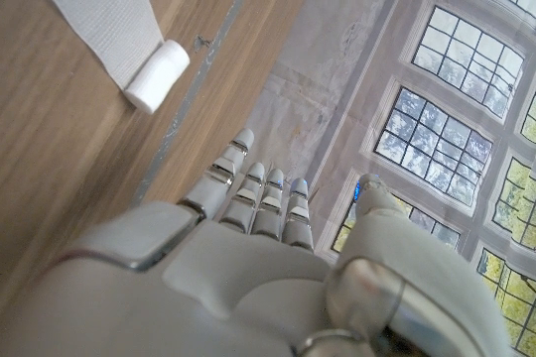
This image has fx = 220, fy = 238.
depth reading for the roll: 16.7 cm
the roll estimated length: 5.7 cm
